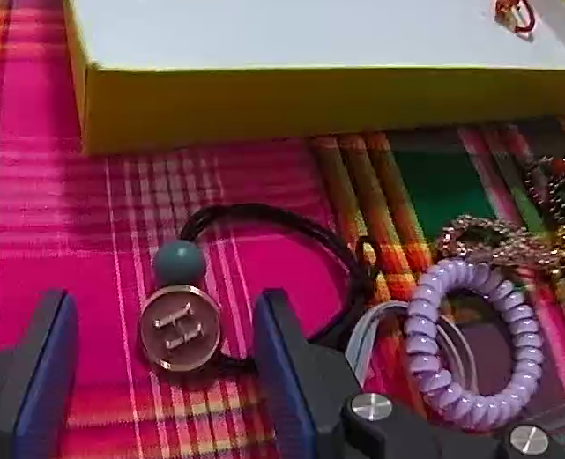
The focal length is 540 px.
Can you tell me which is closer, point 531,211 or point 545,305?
point 545,305

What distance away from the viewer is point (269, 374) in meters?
0.10

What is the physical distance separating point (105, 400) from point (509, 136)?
0.614 ft

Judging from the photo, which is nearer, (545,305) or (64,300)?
(64,300)

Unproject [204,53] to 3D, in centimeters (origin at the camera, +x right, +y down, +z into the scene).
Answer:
(-2.6, -6.2, 18.3)

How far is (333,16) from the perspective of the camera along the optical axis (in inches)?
8.59

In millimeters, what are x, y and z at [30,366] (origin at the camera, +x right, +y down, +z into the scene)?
(-43, 25, 86)

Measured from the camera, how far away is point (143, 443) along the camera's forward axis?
0.374 feet

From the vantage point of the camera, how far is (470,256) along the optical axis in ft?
0.53

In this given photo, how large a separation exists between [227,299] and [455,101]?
0.360ft

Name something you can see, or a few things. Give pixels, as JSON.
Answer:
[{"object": "purple spiral tie", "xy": [474, 357]}]

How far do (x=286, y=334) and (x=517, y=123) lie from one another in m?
0.17

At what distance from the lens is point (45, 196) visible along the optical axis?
13.6 centimetres

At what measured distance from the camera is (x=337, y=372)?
0.10m

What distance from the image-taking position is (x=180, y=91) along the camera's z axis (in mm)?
134

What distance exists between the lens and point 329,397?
3.48 inches

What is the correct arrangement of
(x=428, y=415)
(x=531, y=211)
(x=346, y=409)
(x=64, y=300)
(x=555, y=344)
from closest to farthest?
(x=346, y=409)
(x=64, y=300)
(x=428, y=415)
(x=555, y=344)
(x=531, y=211)

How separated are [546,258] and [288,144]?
0.10 metres
